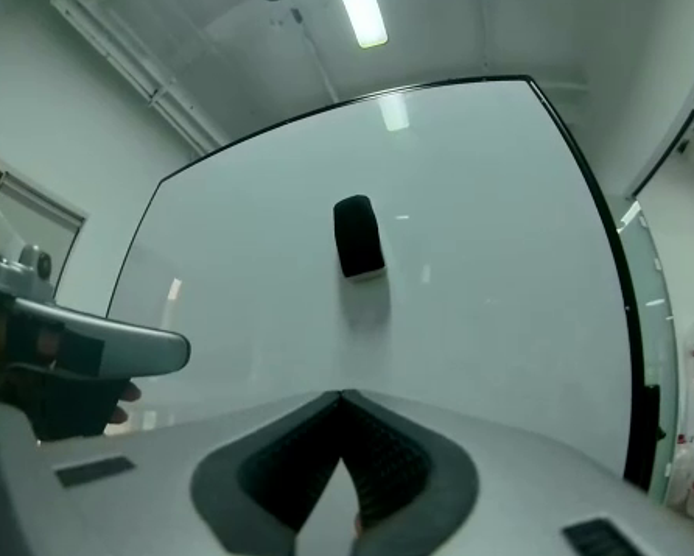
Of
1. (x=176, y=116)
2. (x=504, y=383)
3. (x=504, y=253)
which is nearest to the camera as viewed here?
(x=504, y=383)

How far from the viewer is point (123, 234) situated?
4.354 feet

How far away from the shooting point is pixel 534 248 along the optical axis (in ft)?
0.782

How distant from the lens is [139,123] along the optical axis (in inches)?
51.49

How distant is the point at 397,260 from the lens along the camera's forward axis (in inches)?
11.50

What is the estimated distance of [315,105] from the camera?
6.793 feet

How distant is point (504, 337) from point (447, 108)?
389mm

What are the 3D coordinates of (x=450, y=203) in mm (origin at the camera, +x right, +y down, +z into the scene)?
(138, -99, 293)

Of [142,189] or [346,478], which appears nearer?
[346,478]

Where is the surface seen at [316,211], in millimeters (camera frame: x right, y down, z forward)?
(-48, -107, 364)

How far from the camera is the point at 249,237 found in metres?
0.397

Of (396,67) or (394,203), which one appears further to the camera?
(396,67)

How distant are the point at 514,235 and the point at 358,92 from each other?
96.46 inches

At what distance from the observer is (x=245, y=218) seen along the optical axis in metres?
0.420

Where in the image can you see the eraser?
[358,237]

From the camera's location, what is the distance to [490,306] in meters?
0.237

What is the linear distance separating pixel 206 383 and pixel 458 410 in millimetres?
362

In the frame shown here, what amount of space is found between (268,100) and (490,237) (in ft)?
8.737
